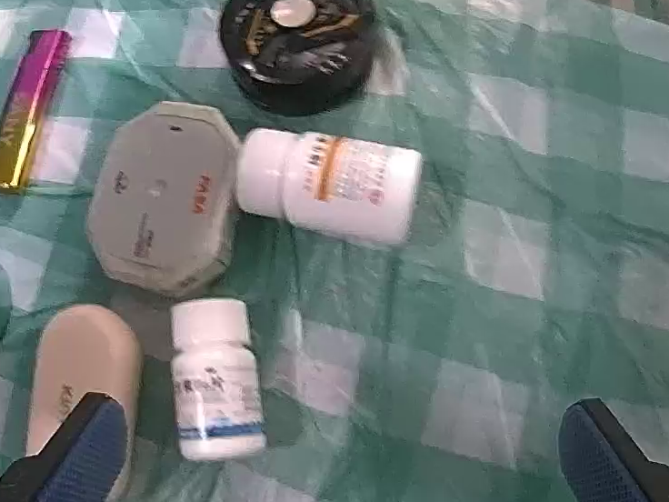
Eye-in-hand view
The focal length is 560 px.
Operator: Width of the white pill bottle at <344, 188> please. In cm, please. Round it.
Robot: Around 3 cm
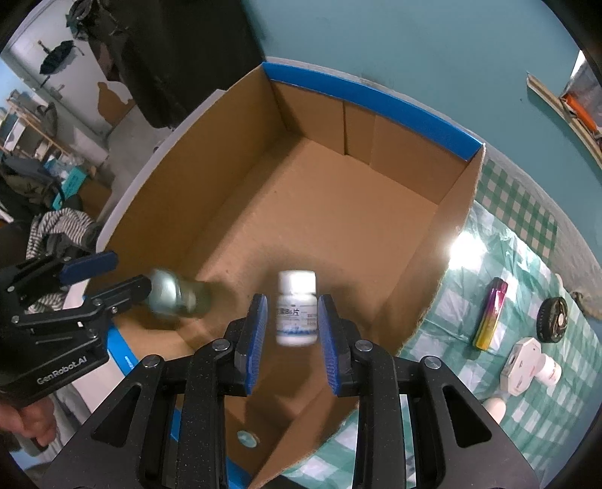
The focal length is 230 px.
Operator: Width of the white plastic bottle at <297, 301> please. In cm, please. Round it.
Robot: Around 2 cm
